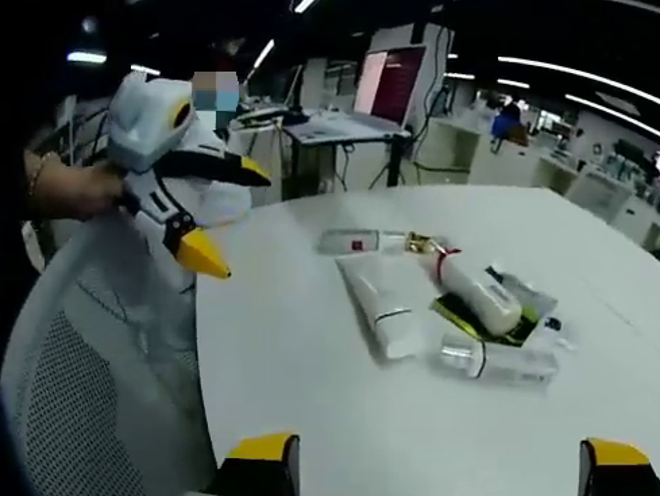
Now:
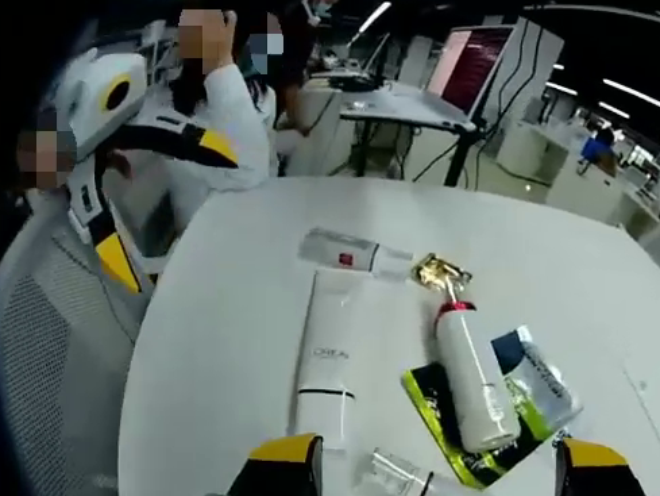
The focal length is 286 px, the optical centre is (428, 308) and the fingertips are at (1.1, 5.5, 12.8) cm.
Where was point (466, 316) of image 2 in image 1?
[460, 256]
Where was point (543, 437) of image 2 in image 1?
[536, 320]
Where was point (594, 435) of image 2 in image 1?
[578, 329]
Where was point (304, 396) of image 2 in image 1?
[382, 321]
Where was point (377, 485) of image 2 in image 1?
[450, 365]
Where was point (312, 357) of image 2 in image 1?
[375, 298]
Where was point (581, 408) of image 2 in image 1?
[555, 303]
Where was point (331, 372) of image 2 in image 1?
[394, 302]
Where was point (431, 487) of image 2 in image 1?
[487, 356]
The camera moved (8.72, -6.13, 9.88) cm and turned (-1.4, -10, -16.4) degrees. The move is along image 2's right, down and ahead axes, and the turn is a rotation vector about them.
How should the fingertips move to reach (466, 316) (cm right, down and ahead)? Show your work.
Same point in image 1: (460, 256)
Lens distortion: small
Corrected for the turn = (460, 256) rotated by (1.4, 10, 16.4) degrees = (527, 266)
Shift in x = 527 − 466 = 61 px
Pixels from centre = 527 − 428 = 99 px
Depth = (focal length × move right − pixels from centre × move ahead) / shift = (286 × 8.72 − 99 × 9.88) / 61 = (2493.92 − 978.12) / 61 = 1515.8 / 61 = 24.8 cm
Right of the camera = (x − centre x) × depth / focal length = (466 − 428) × 24.8 / 286 = 3.3 cm
Down from the camera = (y − centre y) × depth / focal length = (316 − 308) × 24.8 / 286 = 0.7 cm
Offset = (right, down, depth) − fingertips = (3.3, 0.7, 24.8) − (1.1, 5.5, 12.8) = (2.2, -4.8, 12.0) cm
Between the fingers? no
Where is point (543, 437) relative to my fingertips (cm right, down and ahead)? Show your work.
Same point in image 1: (536, 320)
Lens distortion: too large to triangulate
Depth ≈ 22.3 cm
Right of the camera ≈ 10.3 cm
Down from the camera ≈ 11.6 cm
Offset = (right, down, depth) − fingertips = (10.3, 11.6, 22.3) − (1.1, 5.5, 12.8) = (9.2, 6.1, 9.5) cm
Between the fingers? no
